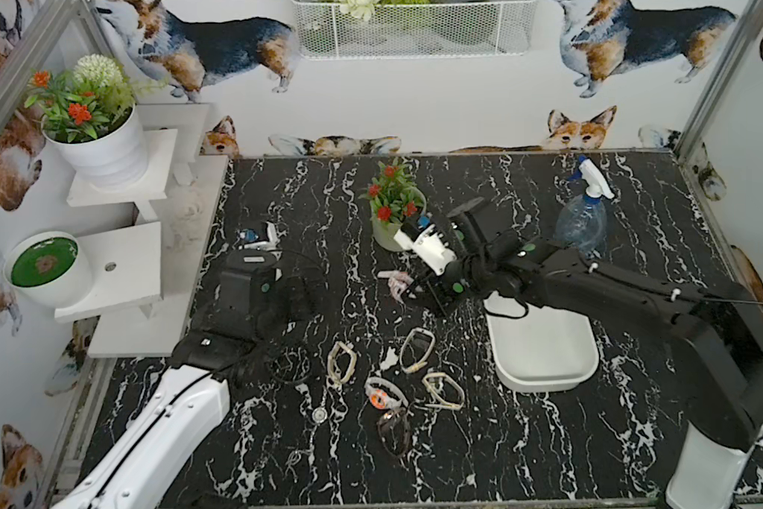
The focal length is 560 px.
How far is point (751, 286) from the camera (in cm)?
107.8
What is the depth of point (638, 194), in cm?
117.9
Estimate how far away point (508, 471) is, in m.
0.825
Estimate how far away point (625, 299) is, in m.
0.560
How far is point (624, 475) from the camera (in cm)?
82.1
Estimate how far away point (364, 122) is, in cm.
122.5
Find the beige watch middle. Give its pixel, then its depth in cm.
(416, 349), 94.8 cm
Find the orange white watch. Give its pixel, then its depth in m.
(382, 395), 0.868 m
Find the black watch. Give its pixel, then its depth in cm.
(395, 426), 86.7 cm
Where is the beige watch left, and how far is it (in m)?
(332, 372), 0.916 m
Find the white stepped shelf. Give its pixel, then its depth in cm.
(127, 276), 86.0 cm
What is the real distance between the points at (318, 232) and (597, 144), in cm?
67.2
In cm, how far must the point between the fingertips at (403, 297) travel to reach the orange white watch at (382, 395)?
15.4
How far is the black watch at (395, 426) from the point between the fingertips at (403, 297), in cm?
20.0
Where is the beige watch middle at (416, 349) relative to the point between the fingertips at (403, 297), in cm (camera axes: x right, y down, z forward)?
2.2, 9.9, 6.8
